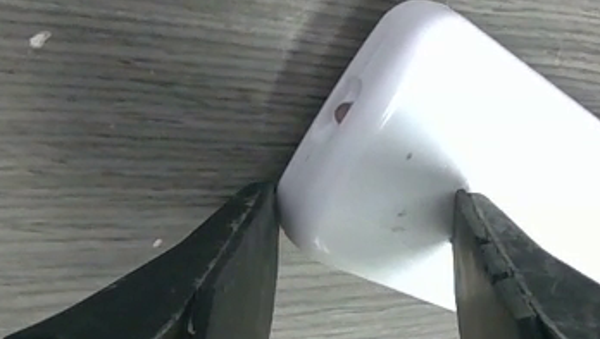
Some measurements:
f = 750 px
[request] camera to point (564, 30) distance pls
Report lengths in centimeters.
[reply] About 16.7 cm from the camera.
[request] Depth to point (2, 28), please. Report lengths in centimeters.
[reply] 12.2 cm or so.
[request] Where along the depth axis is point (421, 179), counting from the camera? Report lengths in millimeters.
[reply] The depth is 144 mm.
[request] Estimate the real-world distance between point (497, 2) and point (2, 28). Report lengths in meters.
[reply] 0.097 m or so.
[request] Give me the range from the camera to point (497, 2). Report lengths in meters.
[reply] 0.156 m, roughly.
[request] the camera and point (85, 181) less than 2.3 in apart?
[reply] no
